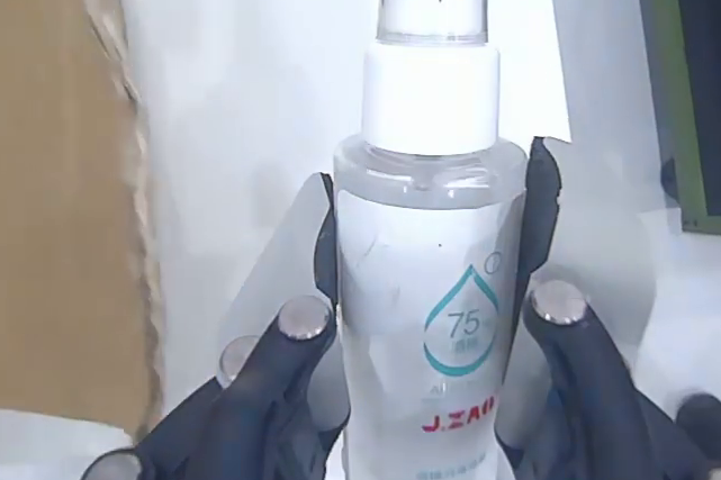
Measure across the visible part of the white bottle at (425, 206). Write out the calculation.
True size ~ 3.6 cm
Opposite edges: (336, 201), (521, 212)
Apparent size = sqrt((521 - 336)**2 + (212 - 201)**2) = 185 px
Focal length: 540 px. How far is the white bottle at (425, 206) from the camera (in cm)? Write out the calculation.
Distance from the camera = focal length * true size / apparent size = 540 * 3.6 / 185 = 10.5 cm
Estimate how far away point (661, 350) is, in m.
0.98
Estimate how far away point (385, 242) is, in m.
0.10
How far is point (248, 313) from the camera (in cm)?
9.2
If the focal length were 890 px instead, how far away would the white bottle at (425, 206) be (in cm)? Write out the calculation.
Distance from the camera = focal length * true size / apparent size = 890 * 3.6 / 185 = 17.3 cm
